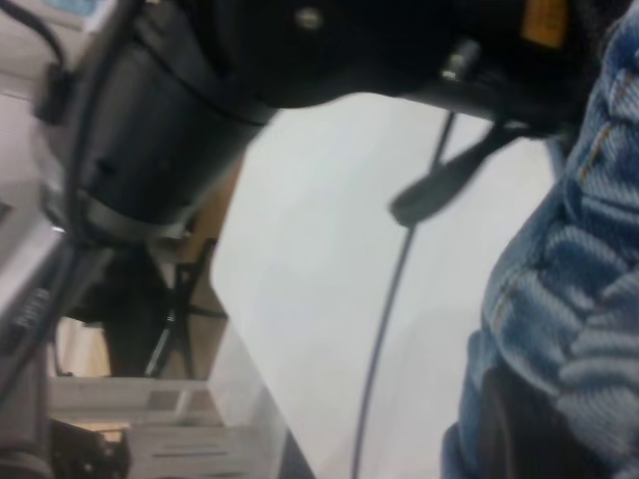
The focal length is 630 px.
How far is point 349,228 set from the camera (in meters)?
0.608

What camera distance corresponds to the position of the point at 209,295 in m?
3.085

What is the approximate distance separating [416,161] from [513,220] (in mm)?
124

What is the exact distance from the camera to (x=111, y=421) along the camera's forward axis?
168.0 cm

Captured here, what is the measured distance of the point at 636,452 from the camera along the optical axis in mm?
97

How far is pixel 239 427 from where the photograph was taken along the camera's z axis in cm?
161.2

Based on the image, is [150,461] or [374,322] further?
[150,461]

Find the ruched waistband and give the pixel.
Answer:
(596, 281)

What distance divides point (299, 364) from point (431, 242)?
22.4 cm

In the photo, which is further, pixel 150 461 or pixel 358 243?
pixel 150 461

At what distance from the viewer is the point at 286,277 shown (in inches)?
27.79

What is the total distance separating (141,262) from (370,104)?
99.60 inches

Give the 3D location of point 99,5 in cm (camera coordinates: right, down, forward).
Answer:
(-96.3, -102.4, 278.3)

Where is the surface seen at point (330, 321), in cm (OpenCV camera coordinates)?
(1.1, 8.0, 61.5)

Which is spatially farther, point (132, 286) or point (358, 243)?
point (132, 286)

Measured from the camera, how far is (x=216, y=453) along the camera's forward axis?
4.785 feet

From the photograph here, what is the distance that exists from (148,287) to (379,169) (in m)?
2.474

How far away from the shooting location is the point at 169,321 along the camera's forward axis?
2.855 m
